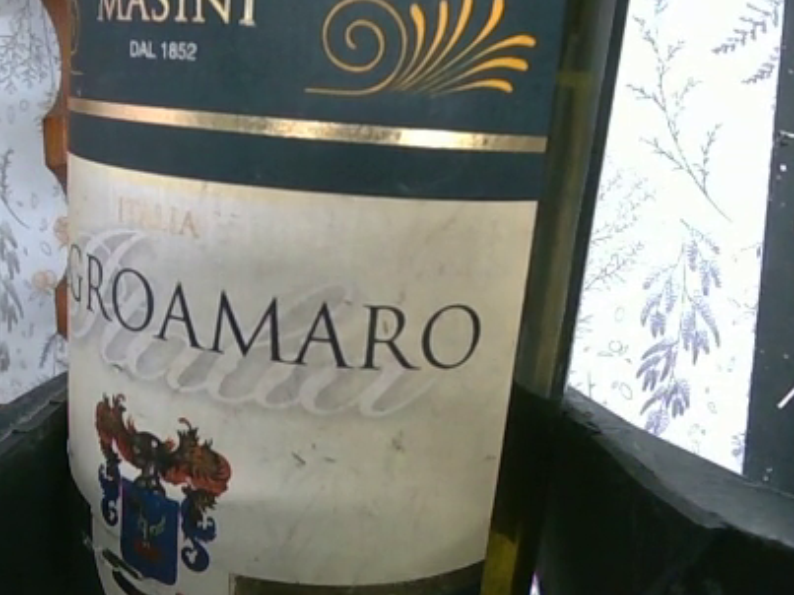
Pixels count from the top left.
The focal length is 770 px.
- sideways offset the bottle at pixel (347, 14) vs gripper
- 5 mm to the right
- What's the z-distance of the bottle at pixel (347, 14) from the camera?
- 75 mm
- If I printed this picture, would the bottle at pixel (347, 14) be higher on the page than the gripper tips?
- yes
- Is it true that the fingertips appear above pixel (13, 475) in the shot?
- yes
